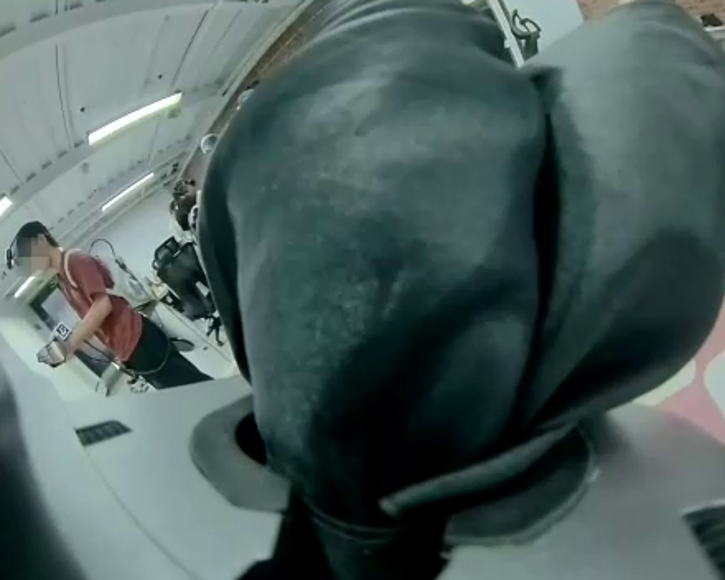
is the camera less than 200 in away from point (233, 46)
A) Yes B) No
A
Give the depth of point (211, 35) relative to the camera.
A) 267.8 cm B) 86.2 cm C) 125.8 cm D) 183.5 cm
D
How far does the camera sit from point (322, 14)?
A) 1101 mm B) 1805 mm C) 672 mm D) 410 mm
B
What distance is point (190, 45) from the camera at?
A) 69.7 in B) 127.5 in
A
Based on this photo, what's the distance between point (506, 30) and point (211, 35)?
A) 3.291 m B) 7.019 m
A
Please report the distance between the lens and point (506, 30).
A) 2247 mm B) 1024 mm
B
